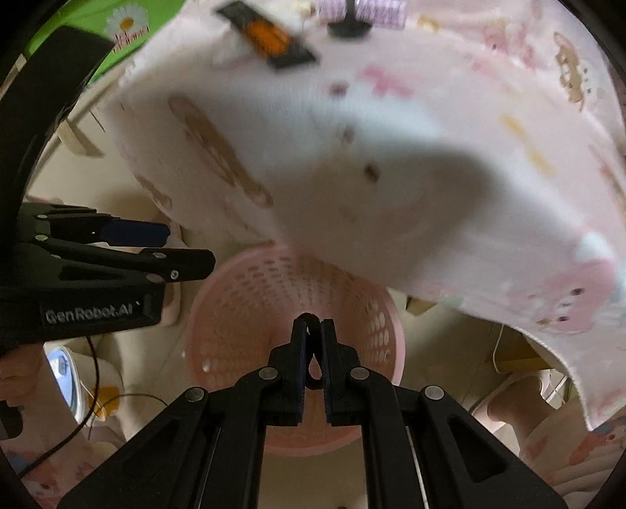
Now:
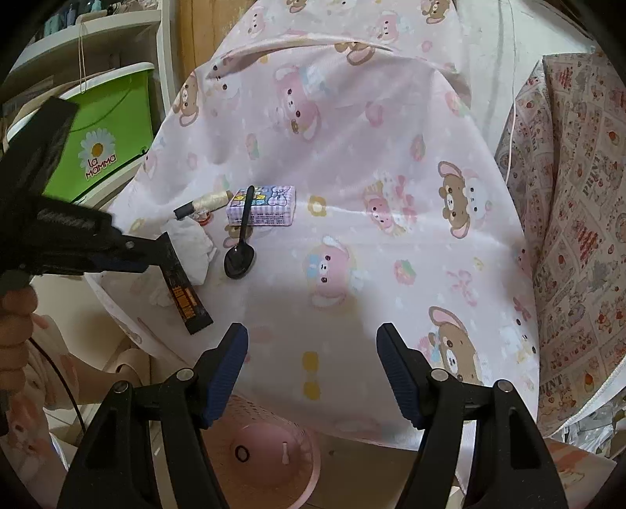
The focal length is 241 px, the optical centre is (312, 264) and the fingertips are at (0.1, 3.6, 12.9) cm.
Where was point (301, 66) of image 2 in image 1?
out of view
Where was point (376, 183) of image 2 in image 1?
[498, 20]
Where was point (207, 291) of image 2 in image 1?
[306, 40]
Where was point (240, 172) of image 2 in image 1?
out of view
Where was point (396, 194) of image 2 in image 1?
[519, 39]
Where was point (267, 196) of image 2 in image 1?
out of view
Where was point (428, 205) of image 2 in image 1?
[547, 65]
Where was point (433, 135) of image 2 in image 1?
out of view
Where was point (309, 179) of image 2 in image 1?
out of view
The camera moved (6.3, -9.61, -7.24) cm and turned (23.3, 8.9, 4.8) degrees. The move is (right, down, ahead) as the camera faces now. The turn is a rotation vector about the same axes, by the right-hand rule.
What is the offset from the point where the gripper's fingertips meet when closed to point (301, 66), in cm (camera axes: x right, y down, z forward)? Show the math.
Same point in image 1: out of view, so can't triangulate
Estimated depth ≈ 18.7 cm
Right of the camera ≈ -1.1 cm
Down from the camera ≈ -20.4 cm
Offset = (right, down, depth) − fingertips = (-1.1, -20.4, 18.7) − (0.1, 3.6, 12.9) = (-1.2, -24.0, 5.8) cm
If I closed now, would that point be between the fingertips? no
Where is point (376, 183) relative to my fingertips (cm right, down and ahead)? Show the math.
Same point in image 1: (498, 20)
Lens distortion: too large to triangulate
Estimated depth ≈ 25.5 cm
Right of the camera ≈ 7.2 cm
Down from the camera ≈ -9.1 cm
Offset = (right, down, depth) − fingertips = (7.2, -9.1, 25.5) − (0.1, 3.6, 12.9) = (7.1, -12.7, 12.6) cm
If I closed now, would that point be between the fingertips? no
